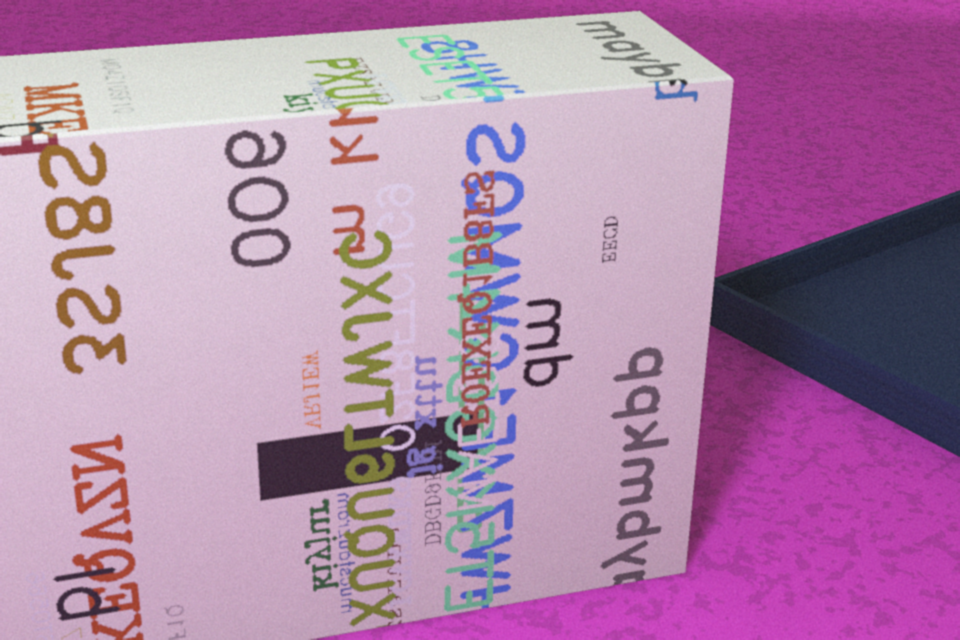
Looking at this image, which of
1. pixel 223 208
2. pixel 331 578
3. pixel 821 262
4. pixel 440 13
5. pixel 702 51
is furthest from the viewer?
pixel 440 13

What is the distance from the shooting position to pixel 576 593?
0.445m

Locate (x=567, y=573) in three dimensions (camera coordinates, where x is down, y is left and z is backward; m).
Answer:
(0.073, -0.025, -0.440)

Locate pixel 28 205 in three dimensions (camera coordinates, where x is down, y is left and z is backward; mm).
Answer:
(-26, 102, -344)

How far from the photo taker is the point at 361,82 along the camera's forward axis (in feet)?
1.225

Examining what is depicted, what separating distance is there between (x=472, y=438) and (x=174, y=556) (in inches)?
3.32

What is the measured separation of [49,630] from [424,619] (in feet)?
0.339

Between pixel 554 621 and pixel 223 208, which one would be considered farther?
pixel 554 621

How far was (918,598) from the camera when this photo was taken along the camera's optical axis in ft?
1.462

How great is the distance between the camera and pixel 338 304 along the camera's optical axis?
14.90 inches

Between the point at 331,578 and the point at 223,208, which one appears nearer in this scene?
the point at 223,208

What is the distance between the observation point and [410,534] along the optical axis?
1.369 feet

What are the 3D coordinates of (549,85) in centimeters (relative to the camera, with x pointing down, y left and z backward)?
(-5.8, -1.7, -37.4)

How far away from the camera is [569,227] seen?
0.388 m

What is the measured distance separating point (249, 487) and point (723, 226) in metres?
0.344

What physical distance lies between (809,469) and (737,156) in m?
0.286

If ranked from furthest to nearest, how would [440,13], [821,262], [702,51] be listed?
[440,13] → [702,51] → [821,262]

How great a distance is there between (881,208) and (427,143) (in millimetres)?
392

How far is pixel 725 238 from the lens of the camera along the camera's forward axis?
671 millimetres

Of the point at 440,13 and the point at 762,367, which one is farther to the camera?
the point at 440,13

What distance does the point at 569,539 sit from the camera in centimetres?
43.5

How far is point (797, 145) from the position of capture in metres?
0.775

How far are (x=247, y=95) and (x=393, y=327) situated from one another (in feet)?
0.226
